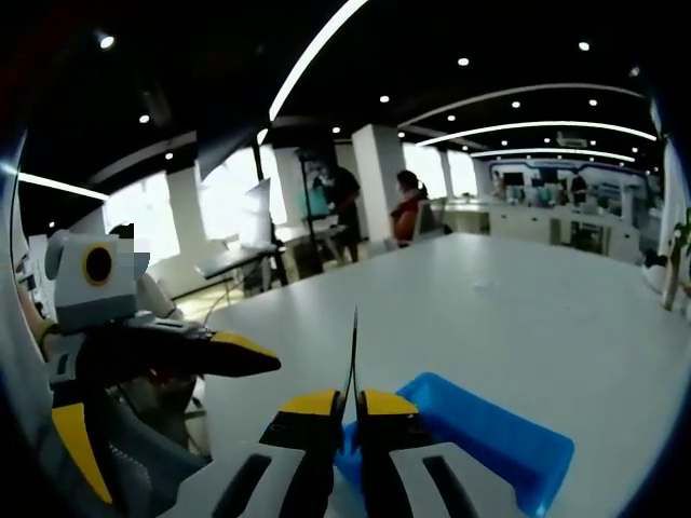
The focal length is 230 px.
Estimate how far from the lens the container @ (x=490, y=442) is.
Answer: 13.3cm
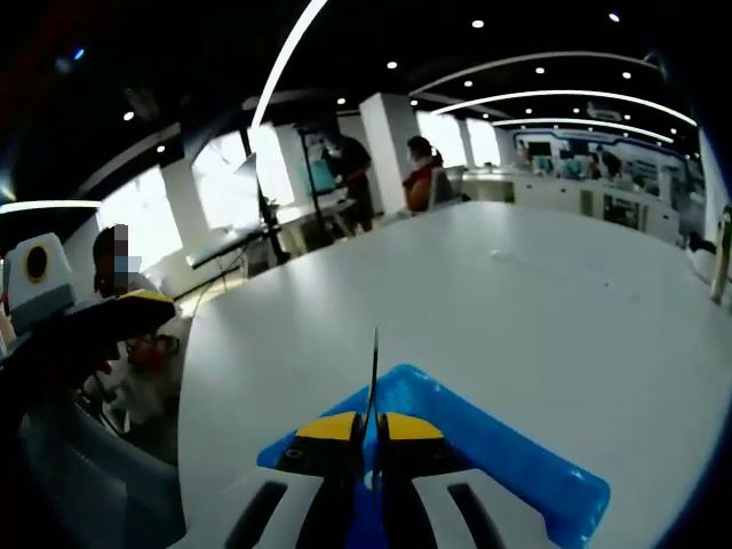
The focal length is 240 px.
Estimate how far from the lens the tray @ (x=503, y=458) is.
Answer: 9.9cm
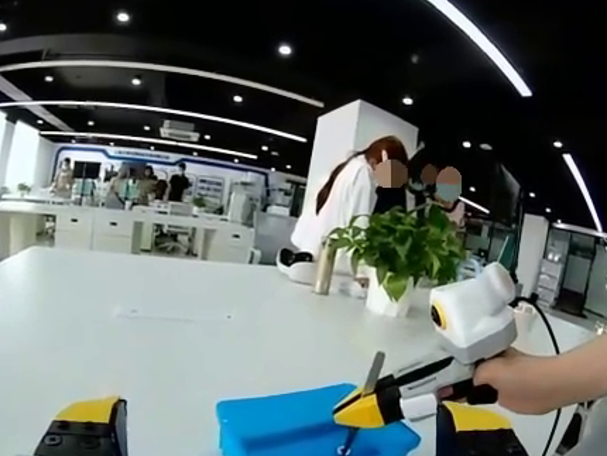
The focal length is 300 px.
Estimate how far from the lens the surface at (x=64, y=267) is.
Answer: 64.0cm
